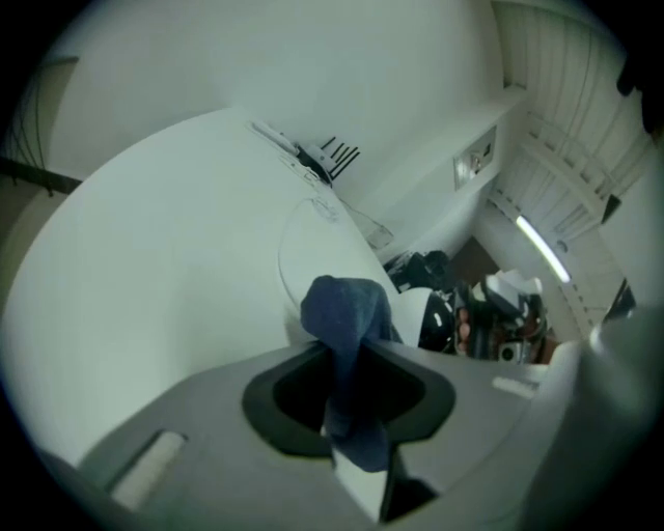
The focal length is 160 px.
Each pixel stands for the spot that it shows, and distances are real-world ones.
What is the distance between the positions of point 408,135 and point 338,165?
69.0cm

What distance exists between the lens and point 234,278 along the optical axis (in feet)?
0.393

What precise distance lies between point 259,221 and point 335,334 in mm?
173

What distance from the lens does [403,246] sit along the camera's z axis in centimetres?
177.9

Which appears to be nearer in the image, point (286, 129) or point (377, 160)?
point (286, 129)

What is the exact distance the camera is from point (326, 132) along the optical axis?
2.356 ft

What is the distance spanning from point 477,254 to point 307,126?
4.929m

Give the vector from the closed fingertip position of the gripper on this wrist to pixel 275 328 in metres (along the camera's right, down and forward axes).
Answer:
(-0.061, 0.002, 0.011)

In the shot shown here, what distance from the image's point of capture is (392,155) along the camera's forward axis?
0.965 meters

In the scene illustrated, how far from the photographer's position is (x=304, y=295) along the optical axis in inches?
6.78

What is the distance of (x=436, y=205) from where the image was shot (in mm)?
1319

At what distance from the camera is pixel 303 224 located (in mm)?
278

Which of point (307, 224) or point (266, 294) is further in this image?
point (307, 224)

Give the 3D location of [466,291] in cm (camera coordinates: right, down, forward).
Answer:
(17.5, 3.9, 17.7)

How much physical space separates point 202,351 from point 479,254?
5221mm

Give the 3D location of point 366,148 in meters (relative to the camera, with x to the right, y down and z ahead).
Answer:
(0.184, -0.751, 0.877)

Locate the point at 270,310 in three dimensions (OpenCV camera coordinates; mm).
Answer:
(-60, 42, 128)

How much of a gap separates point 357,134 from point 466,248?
454.5cm

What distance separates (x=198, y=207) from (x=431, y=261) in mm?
1850

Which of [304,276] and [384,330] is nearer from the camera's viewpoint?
[384,330]

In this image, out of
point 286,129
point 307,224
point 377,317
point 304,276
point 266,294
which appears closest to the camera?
point 377,317

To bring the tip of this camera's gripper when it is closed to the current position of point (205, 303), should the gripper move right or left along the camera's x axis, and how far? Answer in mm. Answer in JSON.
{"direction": "left", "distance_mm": 101}

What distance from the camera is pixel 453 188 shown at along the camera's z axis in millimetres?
1175

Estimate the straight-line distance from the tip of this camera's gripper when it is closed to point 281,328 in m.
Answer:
0.060

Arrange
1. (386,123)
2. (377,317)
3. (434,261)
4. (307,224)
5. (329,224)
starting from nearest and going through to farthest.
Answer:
(377,317) < (307,224) < (329,224) < (386,123) < (434,261)

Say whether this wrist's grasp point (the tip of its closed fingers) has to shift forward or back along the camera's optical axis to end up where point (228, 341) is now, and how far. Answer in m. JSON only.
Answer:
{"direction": "back", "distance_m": 0.025}

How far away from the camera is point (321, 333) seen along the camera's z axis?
0.312 ft
